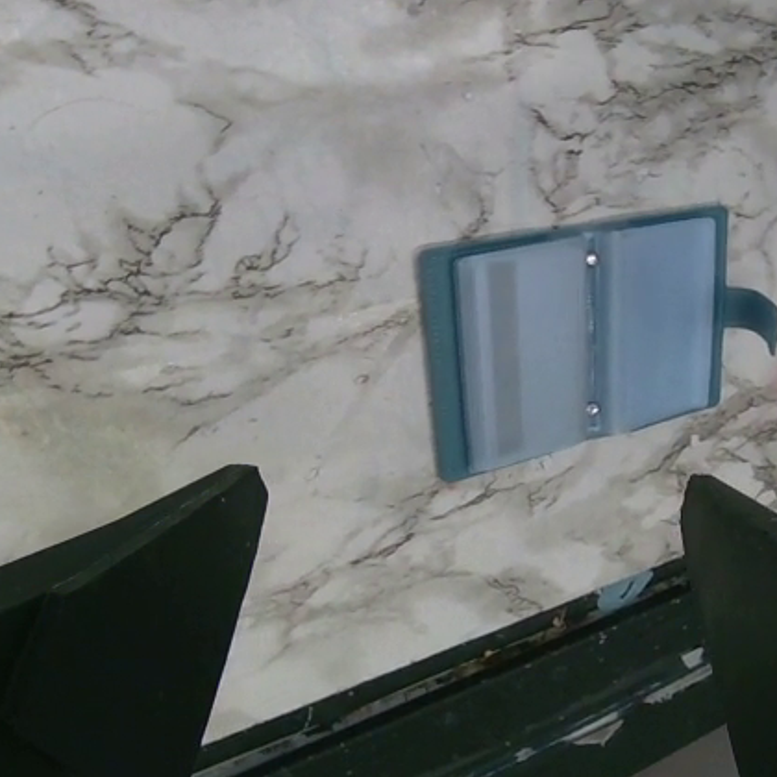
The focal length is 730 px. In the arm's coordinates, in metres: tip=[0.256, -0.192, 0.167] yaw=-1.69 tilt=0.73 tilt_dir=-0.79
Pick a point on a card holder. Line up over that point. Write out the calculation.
Card holder: pixel (574, 335)
Spot straight below the gripper: (286, 339)
Error right in the picture ~ 0.121 m
Error up in the picture ~ -0.011 m
Picture right, in the arm's axes = (cos(yaw), sin(yaw)) = (cos(-1.69), sin(-1.69)) = (-0.119, -0.993)
Picture up, in the arm's axes = (-sin(yaw), cos(yaw)) = (0.993, -0.119)
Move = error right * picture right + error up * picture up = 0.121 * (-0.119, -0.993) + (-0.011) * (0.993, -0.119) = (-0.025, -0.119) m
New position = tip + move = (0.256, -0.192) + (-0.025, -0.119) = (0.231, -0.311) m
Distance to move = sqrt((-0.025)**2 + (-0.119)**2) = 0.122 m
Lined up already (within 0.02 m)? 0.122 >= 0.02, so no
